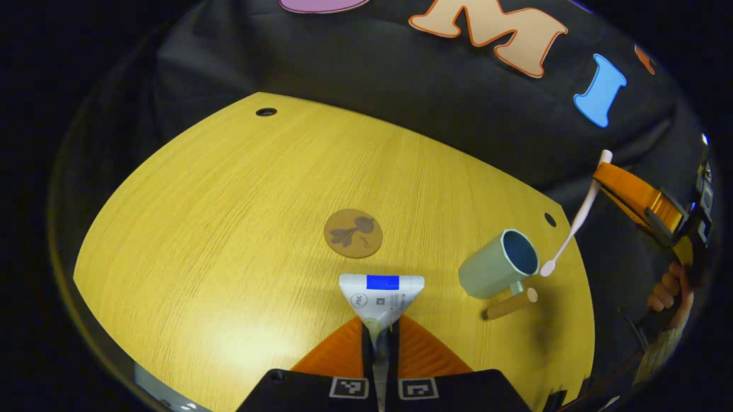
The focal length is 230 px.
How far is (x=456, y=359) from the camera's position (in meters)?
0.077

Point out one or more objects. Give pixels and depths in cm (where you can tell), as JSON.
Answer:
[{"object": "toothbrush", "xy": [587, 203]}, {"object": "yellow tabletop", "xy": [215, 235], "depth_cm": 25.0}, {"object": "toothpaste", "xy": [381, 296], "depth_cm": 12.1}, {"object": "cup", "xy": [500, 263], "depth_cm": 22.3}, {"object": "round coaster", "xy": [353, 232], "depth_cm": 30.7}]

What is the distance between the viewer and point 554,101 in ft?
1.176

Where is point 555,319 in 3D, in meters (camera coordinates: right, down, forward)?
(0.365, 0.242, 0.266)

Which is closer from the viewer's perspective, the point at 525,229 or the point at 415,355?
the point at 415,355

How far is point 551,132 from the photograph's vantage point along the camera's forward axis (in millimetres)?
428

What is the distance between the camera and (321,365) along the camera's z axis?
0.256 ft

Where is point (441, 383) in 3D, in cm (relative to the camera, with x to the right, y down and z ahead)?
(2.7, 7.5, 5.6)

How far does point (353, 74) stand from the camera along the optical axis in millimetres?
481

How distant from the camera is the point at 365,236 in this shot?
0.307 m

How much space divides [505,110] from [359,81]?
1.229 feet

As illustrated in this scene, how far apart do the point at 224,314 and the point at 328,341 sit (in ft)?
0.559

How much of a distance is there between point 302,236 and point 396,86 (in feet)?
1.500

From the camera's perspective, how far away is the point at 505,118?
466 mm

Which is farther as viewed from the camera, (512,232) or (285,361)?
(512,232)

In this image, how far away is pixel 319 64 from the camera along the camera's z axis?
0.466 meters

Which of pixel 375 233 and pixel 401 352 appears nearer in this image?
pixel 401 352

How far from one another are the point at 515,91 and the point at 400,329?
23.70 inches
